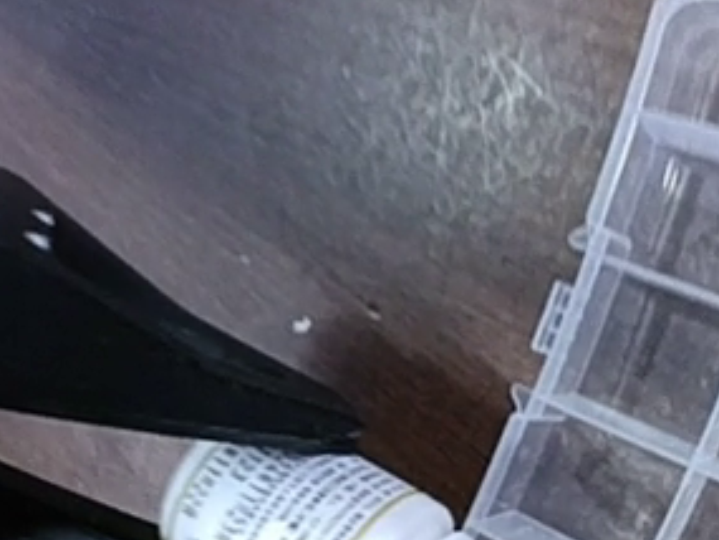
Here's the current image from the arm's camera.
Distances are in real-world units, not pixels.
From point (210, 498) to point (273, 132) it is 4.0 inches.
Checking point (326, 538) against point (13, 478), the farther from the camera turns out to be point (13, 478).
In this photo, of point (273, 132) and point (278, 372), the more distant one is point (273, 132).
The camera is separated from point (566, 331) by 5.8 inches.
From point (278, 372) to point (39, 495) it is 2.2 inches.
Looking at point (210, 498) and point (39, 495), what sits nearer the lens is point (210, 498).
